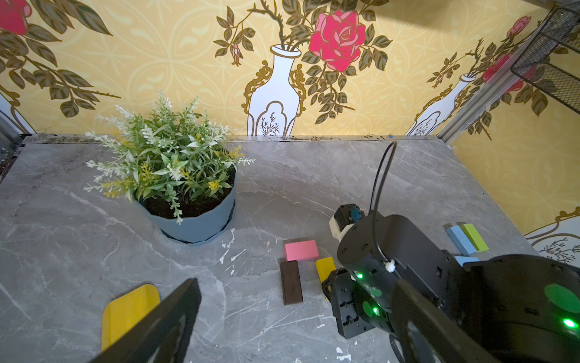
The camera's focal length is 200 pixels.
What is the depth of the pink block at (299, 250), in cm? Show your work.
Physical size ~ 6.0 cm
Edges: (285, 253), (317, 248)
Apparent size = sqrt((317 - 285)**2 + (253 - 248)**2) = 32 px
Distance from the camera = focal length * physical size / apparent size = 200 * 6.0 / 32 = 37.5 cm
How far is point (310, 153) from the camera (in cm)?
53.9
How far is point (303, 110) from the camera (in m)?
0.535
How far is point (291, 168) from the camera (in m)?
0.496
